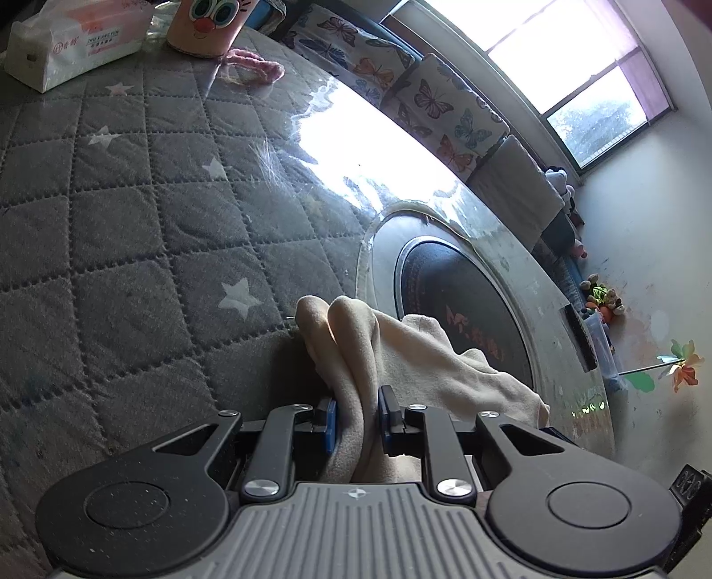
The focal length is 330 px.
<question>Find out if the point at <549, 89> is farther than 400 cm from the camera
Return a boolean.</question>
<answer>False</answer>
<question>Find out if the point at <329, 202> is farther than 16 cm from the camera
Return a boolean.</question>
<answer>True</answer>
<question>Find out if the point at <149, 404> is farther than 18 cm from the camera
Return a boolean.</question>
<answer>False</answer>
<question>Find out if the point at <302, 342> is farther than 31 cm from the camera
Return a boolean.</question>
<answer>False</answer>
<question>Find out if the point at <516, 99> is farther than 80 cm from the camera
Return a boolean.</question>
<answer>True</answer>
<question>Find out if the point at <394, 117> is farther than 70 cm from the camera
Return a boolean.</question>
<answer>True</answer>
